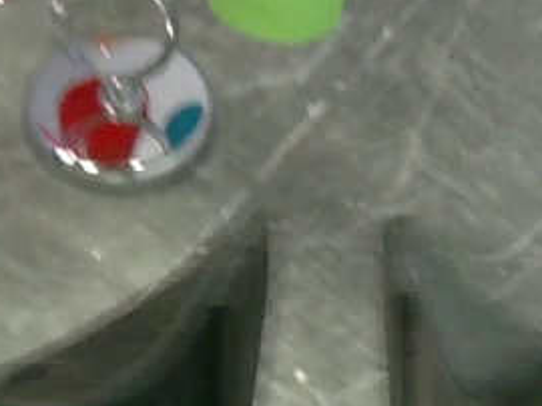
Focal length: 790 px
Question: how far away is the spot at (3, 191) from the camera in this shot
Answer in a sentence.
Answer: Looking through the camera, the spot at (3, 191) is about 59.3 cm away.

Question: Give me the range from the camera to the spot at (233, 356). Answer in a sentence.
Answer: By my estimate, the spot at (233, 356) is 11.0 cm from the camera.

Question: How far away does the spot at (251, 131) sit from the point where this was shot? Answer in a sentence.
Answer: From the viewpoint of this photo, the spot at (251, 131) is 64.7 cm away.

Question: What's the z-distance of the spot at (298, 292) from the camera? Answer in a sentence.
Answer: The range from the camera to the spot at (298, 292) is 58.2 cm.

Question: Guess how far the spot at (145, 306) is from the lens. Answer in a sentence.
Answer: In camera coordinates, the spot at (145, 306) has a depth of 10.0 cm.

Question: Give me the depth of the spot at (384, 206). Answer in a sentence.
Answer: The range from the camera to the spot at (384, 206) is 62.8 cm.

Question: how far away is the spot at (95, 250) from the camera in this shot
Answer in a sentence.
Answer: Along the camera's viewing axis, the spot at (95, 250) is 57.9 cm out.

